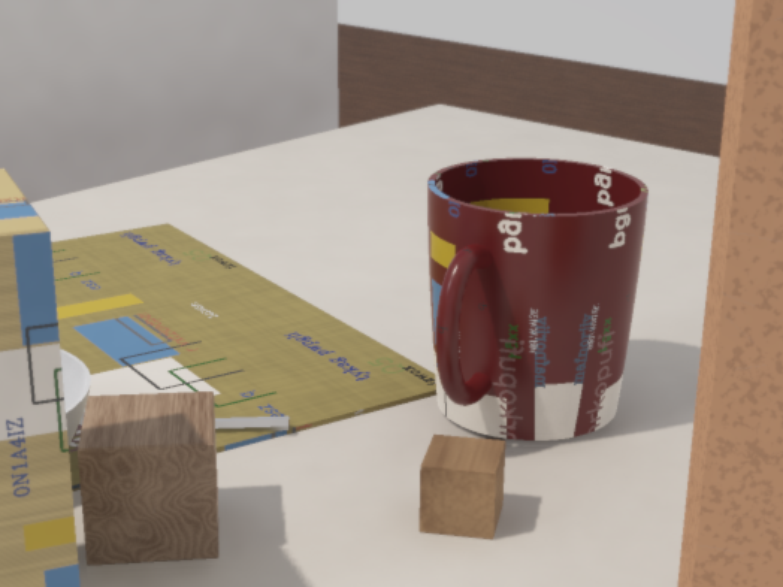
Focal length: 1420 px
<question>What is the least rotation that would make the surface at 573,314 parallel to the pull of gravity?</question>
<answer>3 deg</answer>
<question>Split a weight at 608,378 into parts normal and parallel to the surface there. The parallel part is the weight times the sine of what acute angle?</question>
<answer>85 deg</answer>
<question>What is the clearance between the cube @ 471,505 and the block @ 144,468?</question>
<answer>7.8 cm</answer>
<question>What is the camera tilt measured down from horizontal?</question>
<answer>20 deg</answer>
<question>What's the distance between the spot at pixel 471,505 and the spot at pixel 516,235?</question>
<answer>11.8 cm</answer>
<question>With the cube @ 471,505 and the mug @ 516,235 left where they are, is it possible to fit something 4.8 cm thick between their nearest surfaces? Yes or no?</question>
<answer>no</answer>
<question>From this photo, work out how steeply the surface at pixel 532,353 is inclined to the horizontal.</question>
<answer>86 deg</answer>
